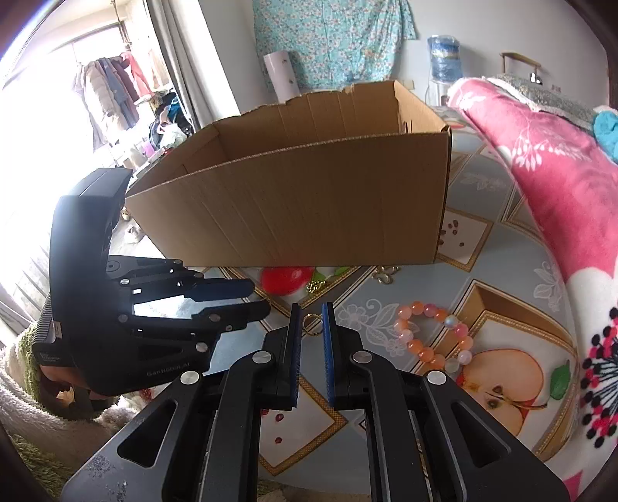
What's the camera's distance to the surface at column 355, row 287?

About 18.6 cm.

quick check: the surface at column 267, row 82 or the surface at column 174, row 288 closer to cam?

The surface at column 174, row 288.

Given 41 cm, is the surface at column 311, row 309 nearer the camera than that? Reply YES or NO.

YES.

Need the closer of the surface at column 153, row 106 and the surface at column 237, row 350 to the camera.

The surface at column 237, row 350.

